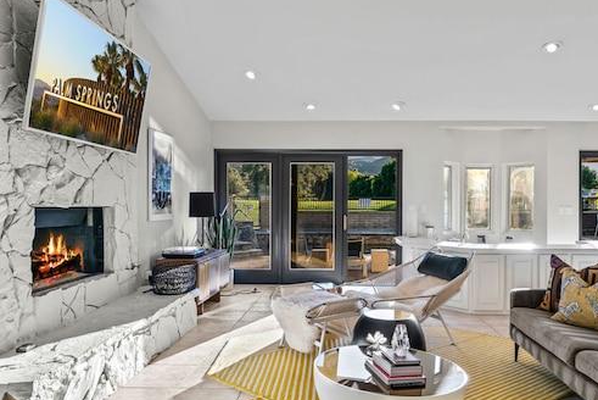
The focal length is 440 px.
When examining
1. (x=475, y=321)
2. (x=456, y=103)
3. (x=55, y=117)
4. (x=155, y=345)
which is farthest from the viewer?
(x=456, y=103)

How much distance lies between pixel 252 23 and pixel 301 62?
787mm

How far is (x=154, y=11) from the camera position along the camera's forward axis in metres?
4.50

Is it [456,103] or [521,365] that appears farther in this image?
[456,103]

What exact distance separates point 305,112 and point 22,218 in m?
4.02

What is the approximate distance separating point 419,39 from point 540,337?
296cm

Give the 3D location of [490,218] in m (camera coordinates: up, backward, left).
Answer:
(-0.28, -6.33, -2.84)

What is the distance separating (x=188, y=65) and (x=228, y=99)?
0.81m

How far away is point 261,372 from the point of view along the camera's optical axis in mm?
3272

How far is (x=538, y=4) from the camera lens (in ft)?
12.0

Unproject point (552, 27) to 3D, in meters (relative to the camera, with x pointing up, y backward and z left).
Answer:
(1.58, -3.93, -2.33)

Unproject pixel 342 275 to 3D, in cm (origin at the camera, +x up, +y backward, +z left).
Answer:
(-114, -659, -67)

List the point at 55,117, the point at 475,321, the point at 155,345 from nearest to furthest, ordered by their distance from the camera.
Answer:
1. the point at 55,117
2. the point at 155,345
3. the point at 475,321

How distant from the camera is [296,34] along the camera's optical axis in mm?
4486

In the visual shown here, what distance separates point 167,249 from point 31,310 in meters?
2.10

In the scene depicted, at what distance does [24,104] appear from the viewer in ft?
9.45

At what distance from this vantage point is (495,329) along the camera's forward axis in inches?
169

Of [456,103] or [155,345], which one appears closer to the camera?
[155,345]

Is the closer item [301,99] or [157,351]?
[157,351]

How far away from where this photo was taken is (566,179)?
5.81m

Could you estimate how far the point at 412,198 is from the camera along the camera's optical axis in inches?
249

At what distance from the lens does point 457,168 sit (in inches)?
253

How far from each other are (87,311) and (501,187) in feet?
18.0
